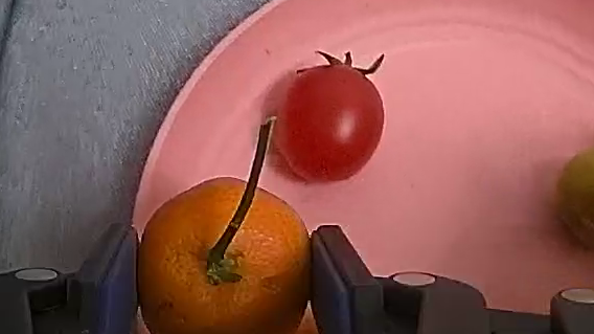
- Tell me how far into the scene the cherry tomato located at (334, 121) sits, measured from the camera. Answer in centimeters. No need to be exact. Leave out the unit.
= 22
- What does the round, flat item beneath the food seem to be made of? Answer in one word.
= Plastic
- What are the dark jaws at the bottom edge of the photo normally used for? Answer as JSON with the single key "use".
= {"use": "gripping and holding objects"}
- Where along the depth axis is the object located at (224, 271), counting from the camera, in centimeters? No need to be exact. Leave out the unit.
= 14
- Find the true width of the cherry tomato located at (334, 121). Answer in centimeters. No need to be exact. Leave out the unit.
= 3
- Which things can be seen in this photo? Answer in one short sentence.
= A small orange citrus fruit, a red tomato, part of a yellowish-green round item, a pink plate, a grey surface and dark gripper jaws are in view.
